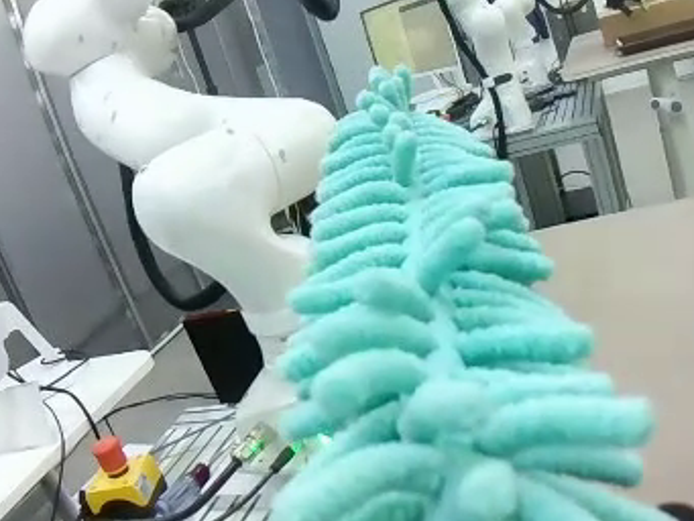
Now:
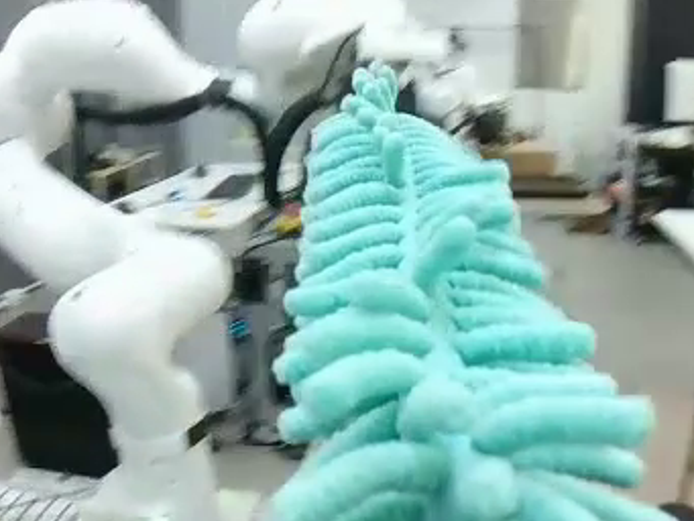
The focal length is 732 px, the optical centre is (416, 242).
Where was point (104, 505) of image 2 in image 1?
[255, 406]
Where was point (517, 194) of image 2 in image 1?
[665, 42]
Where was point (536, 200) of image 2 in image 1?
[685, 44]
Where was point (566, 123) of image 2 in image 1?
out of view
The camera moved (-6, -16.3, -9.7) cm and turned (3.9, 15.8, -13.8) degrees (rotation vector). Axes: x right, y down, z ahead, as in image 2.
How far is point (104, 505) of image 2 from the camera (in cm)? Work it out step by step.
Match in image 1: (255, 406)
Lens distortion: too large to triangulate
Depth by eye ≈ 82.4 cm
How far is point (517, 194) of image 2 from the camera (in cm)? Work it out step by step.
Match in image 1: (665, 42)
Lens distortion: too large to triangulate
Depth by eye ≈ 219.8 cm
